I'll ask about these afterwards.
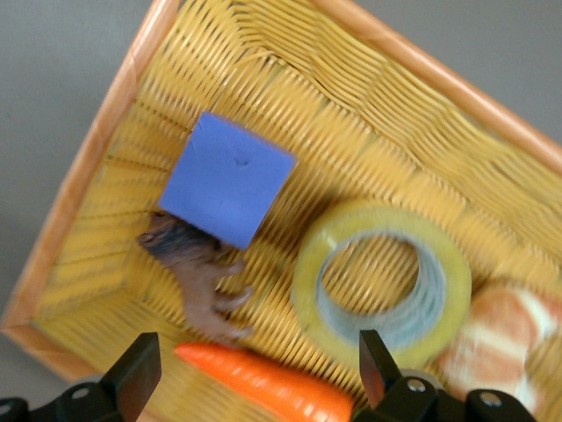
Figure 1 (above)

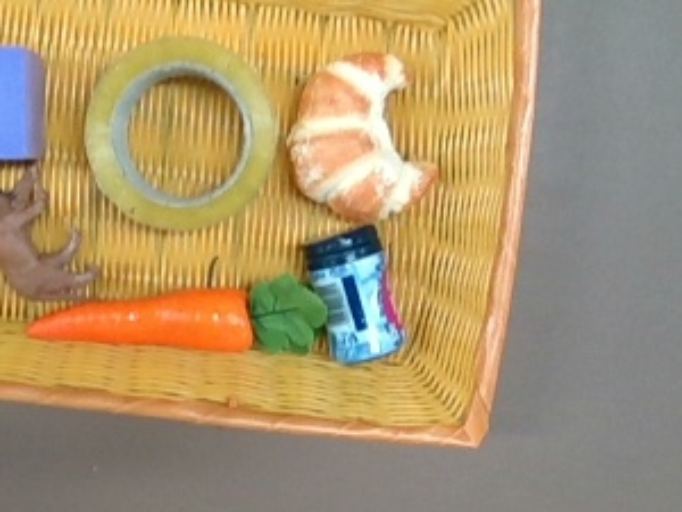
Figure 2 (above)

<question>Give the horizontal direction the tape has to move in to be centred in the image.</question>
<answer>right</answer>
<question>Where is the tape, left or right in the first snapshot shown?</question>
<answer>right</answer>
